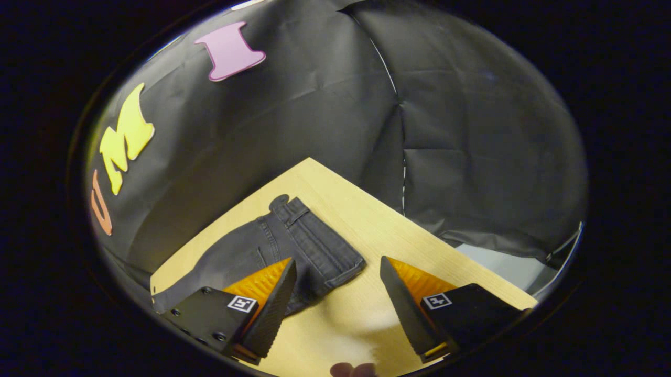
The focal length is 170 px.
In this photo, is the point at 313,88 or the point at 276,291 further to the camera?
the point at 313,88

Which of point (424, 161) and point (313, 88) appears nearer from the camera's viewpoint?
point (313, 88)

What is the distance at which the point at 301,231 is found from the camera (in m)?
0.252

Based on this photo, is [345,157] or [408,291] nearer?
[408,291]

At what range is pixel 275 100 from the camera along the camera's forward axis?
0.385 m

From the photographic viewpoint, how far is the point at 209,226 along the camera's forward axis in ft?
1.408

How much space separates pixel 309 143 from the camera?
49.7 centimetres

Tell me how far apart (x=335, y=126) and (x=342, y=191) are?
29.8 centimetres

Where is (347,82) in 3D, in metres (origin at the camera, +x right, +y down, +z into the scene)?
(0.035, -0.404, 0.427)

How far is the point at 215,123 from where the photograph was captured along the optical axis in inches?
12.91

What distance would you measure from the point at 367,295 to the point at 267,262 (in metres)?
0.161

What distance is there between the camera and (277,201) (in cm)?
36.6

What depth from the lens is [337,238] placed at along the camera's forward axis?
0.715 ft

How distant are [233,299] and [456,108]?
689 millimetres

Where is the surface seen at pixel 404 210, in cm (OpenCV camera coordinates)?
(38.5, 11.0, 89.4)

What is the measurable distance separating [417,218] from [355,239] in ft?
2.590

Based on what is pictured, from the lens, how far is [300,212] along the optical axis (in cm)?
28.6

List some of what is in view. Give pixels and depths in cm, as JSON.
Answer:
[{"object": "table", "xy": [377, 225], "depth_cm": 22.0}]
